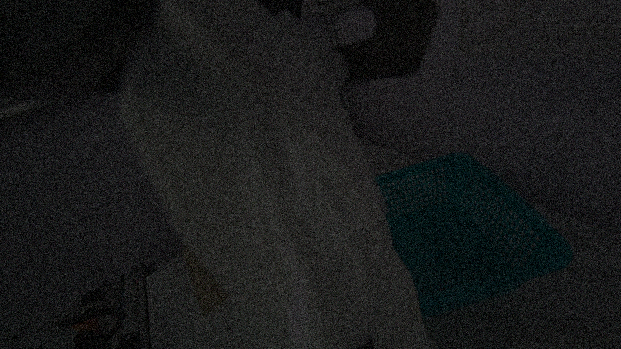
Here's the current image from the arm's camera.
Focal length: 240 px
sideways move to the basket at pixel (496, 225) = Right: 26.6 centimeters
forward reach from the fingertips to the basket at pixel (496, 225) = 27.5 centimeters
